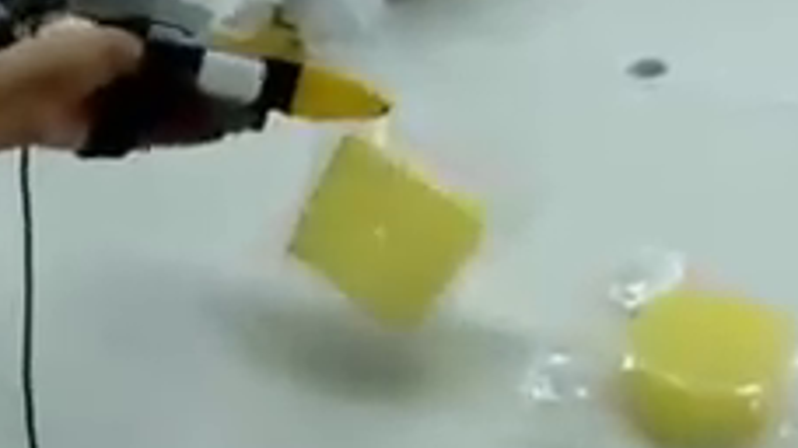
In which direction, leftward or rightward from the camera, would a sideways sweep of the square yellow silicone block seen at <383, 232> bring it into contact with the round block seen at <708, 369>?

rightward

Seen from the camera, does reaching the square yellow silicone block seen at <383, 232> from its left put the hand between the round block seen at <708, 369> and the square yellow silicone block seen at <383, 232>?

no

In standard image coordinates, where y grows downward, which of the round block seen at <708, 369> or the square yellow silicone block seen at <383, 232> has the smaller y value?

the square yellow silicone block

